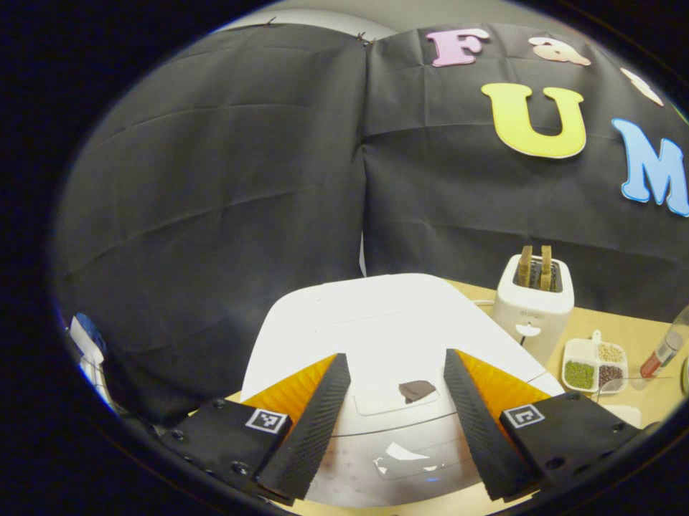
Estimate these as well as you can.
For pixel (x=428, y=268) versus the toaster seen at (x=533, y=301), closer to the camera is the toaster seen at (x=533, y=301).
Of pixel (x=268, y=153) and pixel (x=555, y=239), the one farther from the camera is pixel (x=268, y=153).
The estimated depth of pixel (x=568, y=223) from the camera is 397 millimetres.
From the viewpoint of this photo, pixel (x=557, y=180) is 387 millimetres away.
Taking depth into account, pixel (x=428, y=268) and pixel (x=568, y=223) are 518 millimetres apart.
